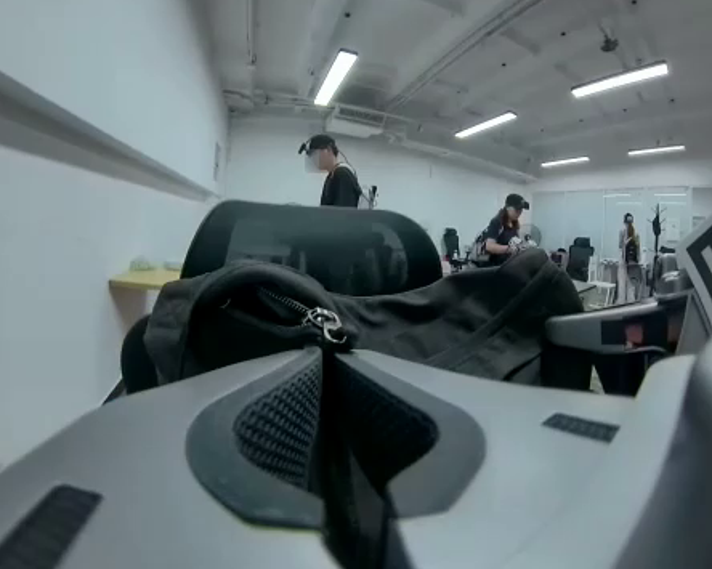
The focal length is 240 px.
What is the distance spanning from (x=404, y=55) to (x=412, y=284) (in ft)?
11.50

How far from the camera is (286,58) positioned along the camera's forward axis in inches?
83.24

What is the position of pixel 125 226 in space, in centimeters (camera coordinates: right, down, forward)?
(-139.5, -28.8, 105.8)

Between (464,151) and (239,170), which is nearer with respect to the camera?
(239,170)

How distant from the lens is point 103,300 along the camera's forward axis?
0.90 m

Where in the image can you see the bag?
[449, 316]

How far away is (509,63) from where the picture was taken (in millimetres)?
2260

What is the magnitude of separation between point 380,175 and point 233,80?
300.5cm

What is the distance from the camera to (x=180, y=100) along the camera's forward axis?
1243 millimetres

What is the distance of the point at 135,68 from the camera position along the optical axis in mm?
603

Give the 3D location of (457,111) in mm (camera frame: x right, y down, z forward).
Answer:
(2104, -3233, 3818)

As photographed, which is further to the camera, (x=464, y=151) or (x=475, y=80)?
(x=464, y=151)

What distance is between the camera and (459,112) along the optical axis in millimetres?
3879

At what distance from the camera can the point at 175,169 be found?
1.46m

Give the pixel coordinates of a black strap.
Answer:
(335, 467)

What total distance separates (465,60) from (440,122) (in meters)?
1.67

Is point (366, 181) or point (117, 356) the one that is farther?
point (366, 181)

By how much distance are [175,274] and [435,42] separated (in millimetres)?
3613

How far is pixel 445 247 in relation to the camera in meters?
4.88
